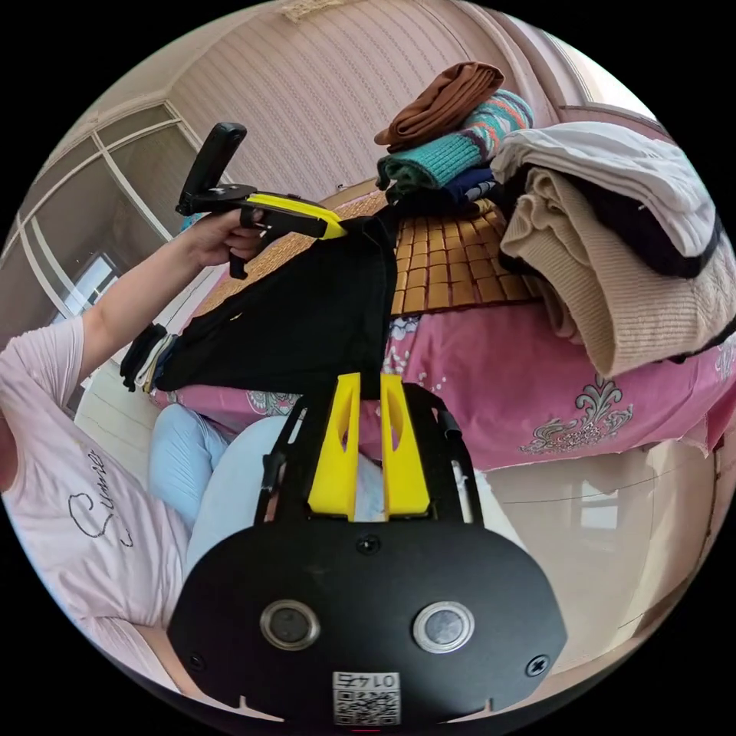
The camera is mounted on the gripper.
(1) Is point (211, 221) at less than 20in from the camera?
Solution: yes
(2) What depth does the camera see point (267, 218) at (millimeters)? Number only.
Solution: 165
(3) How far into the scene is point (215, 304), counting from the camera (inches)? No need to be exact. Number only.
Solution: 31
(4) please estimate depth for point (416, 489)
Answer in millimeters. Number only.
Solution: 61
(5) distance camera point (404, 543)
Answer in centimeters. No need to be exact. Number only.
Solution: 4
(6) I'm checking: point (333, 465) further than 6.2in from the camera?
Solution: no
